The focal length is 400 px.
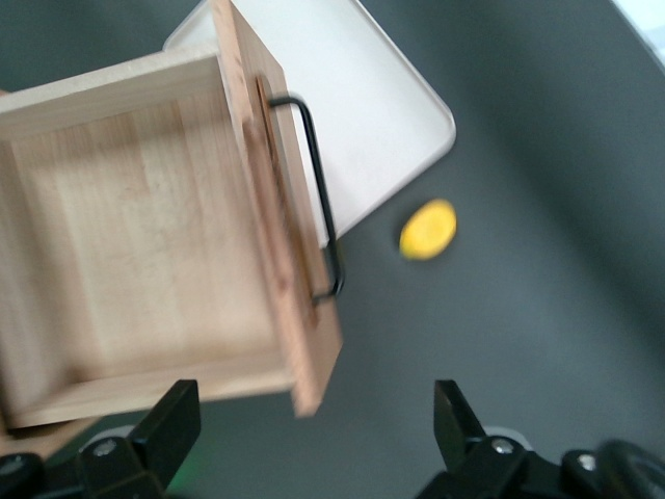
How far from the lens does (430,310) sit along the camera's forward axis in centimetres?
57.8

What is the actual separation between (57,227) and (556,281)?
1.966ft

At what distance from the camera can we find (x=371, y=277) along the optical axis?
0.586 metres

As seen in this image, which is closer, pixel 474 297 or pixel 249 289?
pixel 249 289

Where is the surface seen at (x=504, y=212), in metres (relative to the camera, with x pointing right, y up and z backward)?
(0.228, 0.051, -0.544)

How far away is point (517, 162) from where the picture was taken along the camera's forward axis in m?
0.533

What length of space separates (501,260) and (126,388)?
0.475m

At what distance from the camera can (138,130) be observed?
36.6cm

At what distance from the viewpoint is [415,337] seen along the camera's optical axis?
1.923 feet

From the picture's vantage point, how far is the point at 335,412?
0.622 m

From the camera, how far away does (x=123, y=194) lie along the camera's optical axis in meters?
0.379

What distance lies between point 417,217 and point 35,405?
0.455m

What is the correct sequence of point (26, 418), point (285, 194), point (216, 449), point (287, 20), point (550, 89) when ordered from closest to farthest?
point (285, 194) → point (26, 418) → point (550, 89) → point (287, 20) → point (216, 449)

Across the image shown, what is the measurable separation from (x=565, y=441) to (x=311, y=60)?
25.64 inches

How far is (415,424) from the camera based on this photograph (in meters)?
0.603

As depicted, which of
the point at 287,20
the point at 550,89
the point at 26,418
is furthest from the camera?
the point at 287,20

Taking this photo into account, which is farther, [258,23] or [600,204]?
[258,23]

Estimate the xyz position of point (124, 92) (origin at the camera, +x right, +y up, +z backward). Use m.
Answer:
(-0.173, 0.128, -0.321)

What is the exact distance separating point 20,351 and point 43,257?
0.305ft

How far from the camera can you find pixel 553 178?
528 millimetres

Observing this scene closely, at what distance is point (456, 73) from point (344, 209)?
0.236 metres

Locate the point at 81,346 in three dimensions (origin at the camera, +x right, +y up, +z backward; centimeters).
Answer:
(-26.1, -9.9, -40.5)

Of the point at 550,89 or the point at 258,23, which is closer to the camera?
the point at 550,89
